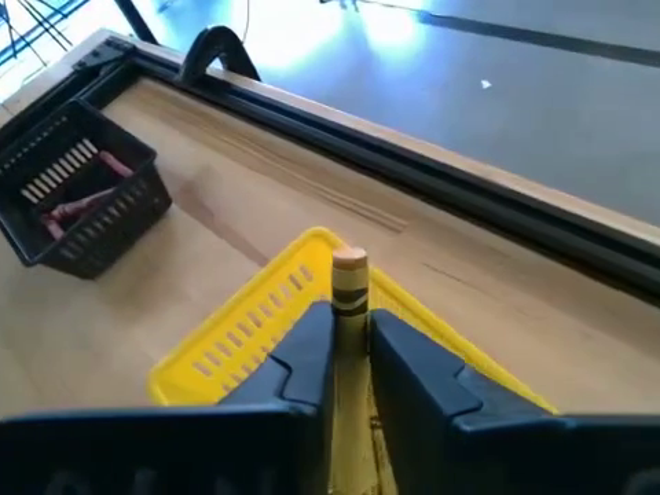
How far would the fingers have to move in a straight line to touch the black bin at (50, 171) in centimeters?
~39.6 cm
